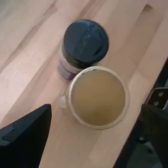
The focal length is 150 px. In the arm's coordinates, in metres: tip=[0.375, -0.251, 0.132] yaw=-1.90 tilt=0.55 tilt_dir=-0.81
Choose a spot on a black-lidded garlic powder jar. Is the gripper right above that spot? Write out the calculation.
Black-lidded garlic powder jar: at (84, 44)
Where the gripper would land: (84, 110)
Offset right in the picture ≈ 0.000 m
Offset up in the picture ≈ 0.061 m
Picture right, in the arm's axes = (cos(yaw), sin(yaw)) = (cos(-1.90), sin(-1.90)) = (-0.323, -0.946)
Picture up, in the arm's axes = (-sin(yaw), cos(yaw)) = (0.946, -0.323)
Move = offset right · picture right + offset up · picture up = 0.000 · (-0.323, -0.946) + 0.061 · (0.946, -0.323) = (0.058, -0.020) m
Target = tip + move = (0.375, -0.251) + (0.058, -0.020) = (0.433, -0.271) m
Length of the move = √(0.058² + (-0.020)²) = 0.061 m
Lined up (within 0.02 m)? 0.061 ≥ 0.02, so no
